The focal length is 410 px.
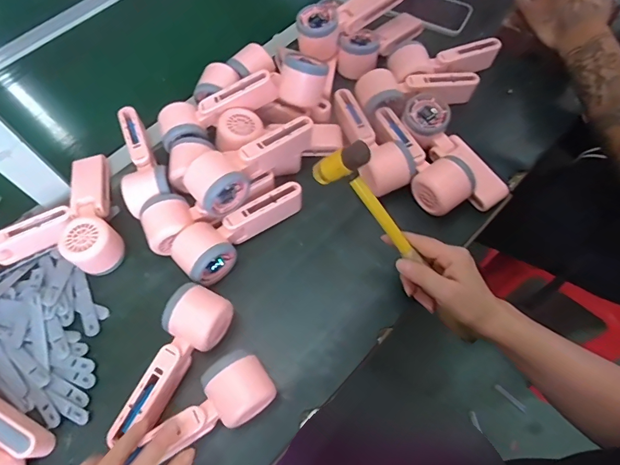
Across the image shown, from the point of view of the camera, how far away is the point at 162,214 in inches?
18.94

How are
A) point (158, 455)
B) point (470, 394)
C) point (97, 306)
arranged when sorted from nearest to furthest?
1. point (158, 455)
2. point (97, 306)
3. point (470, 394)

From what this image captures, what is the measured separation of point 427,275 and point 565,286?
0.502 metres

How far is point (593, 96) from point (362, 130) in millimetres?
282

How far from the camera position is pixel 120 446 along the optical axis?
1.158ft

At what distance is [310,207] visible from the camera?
1.740 feet

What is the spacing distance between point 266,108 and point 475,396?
0.888 metres

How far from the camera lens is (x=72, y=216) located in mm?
490

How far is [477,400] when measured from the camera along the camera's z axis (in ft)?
3.400

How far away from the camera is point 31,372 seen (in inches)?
17.03

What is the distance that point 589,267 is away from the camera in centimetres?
65.6

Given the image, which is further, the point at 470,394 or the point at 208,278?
the point at 470,394

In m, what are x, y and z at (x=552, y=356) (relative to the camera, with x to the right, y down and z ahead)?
(0.240, 0.123, 0.411)

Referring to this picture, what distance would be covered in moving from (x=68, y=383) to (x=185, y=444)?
16.4cm

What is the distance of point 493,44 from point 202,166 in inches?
17.41

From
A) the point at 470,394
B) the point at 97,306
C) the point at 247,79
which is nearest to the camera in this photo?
the point at 97,306

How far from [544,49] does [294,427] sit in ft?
1.961

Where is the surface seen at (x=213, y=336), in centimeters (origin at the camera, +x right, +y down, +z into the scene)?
(-10.1, 10.9, 42.9)

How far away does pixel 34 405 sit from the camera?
0.425 m

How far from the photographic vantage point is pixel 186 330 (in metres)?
0.424

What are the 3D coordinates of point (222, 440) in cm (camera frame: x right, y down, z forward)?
(-8.8, 20.8, 40.9)

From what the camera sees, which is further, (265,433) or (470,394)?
(470,394)

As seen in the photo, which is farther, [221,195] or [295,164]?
[295,164]
